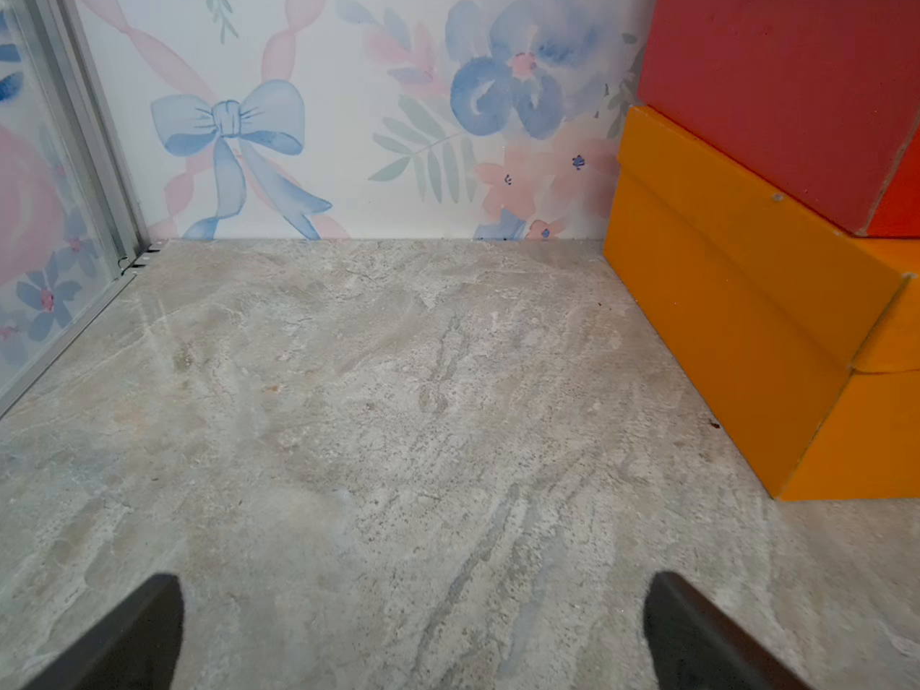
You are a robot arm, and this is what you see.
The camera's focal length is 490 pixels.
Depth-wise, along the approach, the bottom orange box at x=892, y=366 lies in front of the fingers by 9.5 centimeters.
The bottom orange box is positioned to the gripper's right.
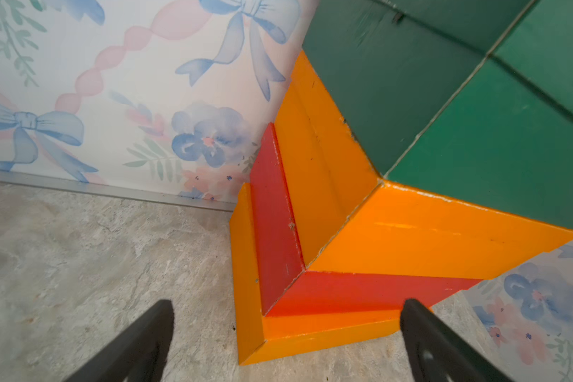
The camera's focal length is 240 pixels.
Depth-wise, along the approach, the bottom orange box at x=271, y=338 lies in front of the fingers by 11.0 centimeters.
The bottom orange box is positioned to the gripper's left.
